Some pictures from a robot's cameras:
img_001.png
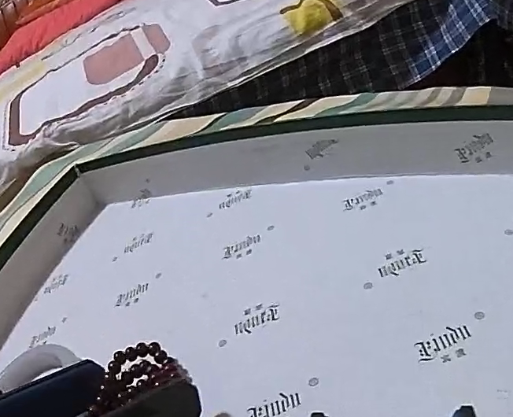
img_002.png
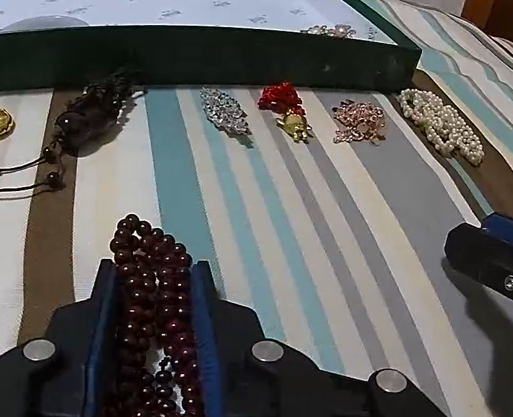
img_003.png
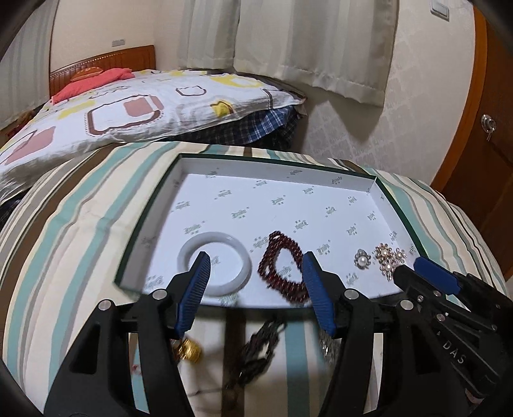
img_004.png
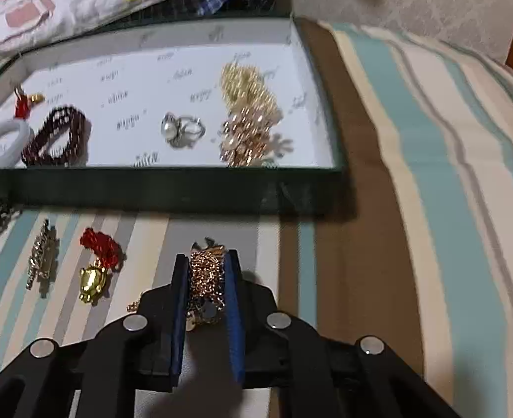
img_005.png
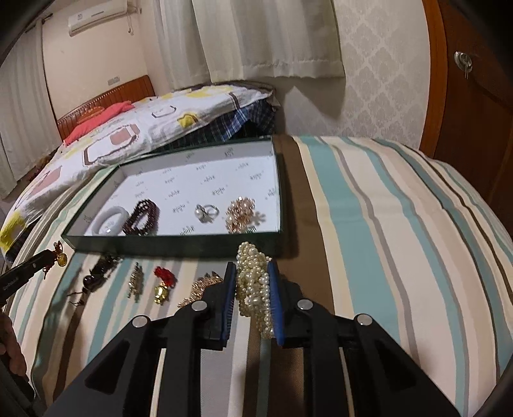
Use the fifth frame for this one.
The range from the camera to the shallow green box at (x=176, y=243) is 17.7 cm.
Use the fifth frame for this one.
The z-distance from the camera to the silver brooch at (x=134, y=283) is 16.8 cm.
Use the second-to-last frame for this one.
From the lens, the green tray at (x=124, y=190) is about 14.0 cm away.
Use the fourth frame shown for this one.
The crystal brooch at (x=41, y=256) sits 12.7 cm from the camera.
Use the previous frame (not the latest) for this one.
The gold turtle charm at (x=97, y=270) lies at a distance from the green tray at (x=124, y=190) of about 4.2 cm.
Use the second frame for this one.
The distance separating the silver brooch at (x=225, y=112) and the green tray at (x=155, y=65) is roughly 4.8 cm.
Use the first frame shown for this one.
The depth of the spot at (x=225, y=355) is 17.5 cm.
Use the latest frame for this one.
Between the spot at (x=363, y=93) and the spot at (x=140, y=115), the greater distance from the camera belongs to the spot at (x=140, y=115).
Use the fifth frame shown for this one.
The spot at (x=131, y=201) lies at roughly 28.9 cm from the camera.
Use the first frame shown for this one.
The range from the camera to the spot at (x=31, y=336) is 24.2 cm.
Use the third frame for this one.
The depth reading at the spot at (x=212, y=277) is 17.4 cm.
